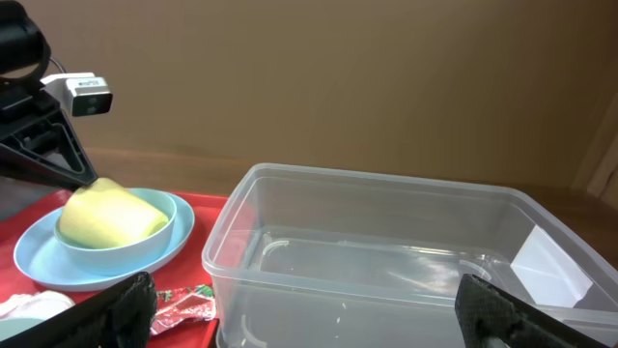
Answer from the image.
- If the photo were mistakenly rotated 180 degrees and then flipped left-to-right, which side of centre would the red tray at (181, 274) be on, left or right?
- Left
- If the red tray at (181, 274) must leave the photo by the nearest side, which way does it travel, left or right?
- Left
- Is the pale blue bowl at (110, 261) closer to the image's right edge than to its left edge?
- No
